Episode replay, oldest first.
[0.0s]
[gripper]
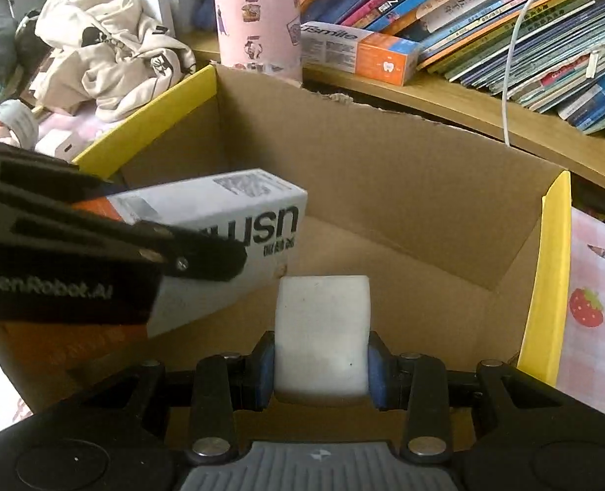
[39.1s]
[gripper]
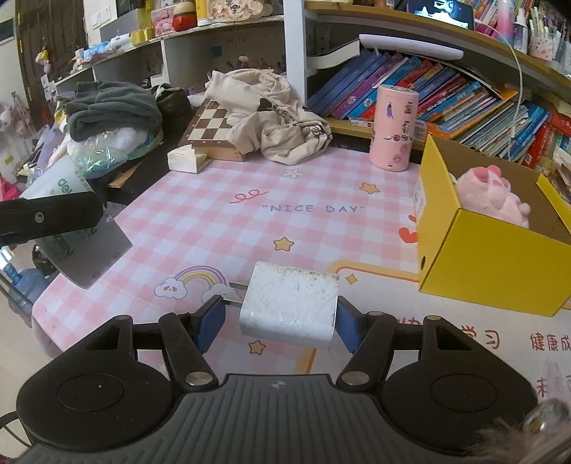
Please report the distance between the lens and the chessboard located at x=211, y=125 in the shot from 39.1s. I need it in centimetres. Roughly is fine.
around 52 cm
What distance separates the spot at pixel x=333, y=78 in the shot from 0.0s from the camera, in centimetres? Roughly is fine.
around 38 cm
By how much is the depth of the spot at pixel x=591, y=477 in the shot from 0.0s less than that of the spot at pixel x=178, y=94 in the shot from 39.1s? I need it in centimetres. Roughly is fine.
48 cm
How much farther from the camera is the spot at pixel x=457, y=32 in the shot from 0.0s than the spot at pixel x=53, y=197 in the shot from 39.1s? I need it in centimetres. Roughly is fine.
24 cm
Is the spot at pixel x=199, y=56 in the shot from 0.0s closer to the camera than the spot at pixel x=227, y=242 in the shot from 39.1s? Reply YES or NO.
NO
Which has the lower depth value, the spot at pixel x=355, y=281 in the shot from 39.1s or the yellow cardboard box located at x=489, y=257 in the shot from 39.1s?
the yellow cardboard box located at x=489, y=257 in the shot from 39.1s
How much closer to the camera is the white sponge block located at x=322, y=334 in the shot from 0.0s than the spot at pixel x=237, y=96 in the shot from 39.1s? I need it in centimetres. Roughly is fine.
33 cm
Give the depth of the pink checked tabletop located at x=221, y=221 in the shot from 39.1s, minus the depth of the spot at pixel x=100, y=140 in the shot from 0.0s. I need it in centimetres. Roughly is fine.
20 cm
